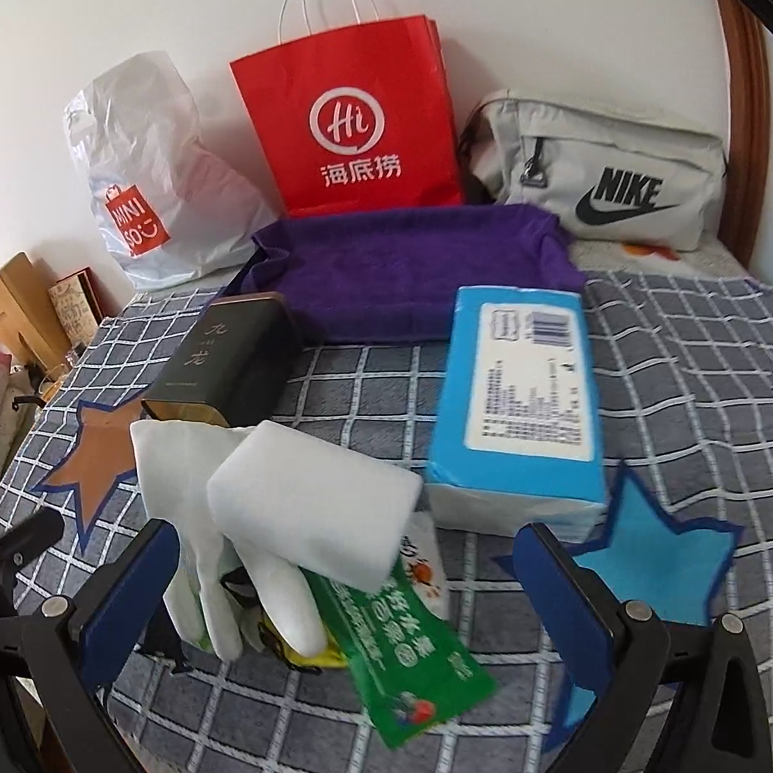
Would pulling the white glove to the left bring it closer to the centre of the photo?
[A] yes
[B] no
B
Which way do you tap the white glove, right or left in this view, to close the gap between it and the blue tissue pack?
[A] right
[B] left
A
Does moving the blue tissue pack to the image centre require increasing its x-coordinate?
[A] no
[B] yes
A
